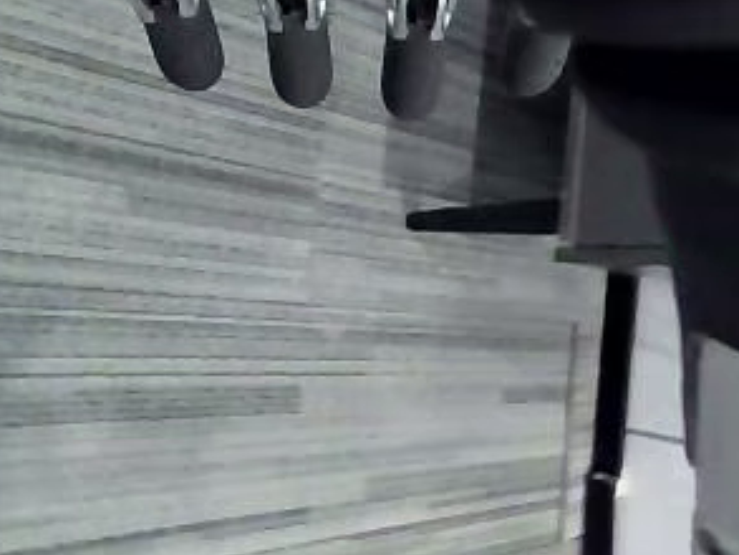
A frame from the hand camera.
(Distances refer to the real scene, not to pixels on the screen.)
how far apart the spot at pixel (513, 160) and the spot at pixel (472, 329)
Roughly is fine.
Approximately 202 mm.
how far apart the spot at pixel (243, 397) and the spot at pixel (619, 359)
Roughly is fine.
Approximately 555 mm.
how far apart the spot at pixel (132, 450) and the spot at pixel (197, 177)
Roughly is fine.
Approximately 234 mm.
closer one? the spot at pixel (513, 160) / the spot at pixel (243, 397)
The spot at pixel (243, 397).
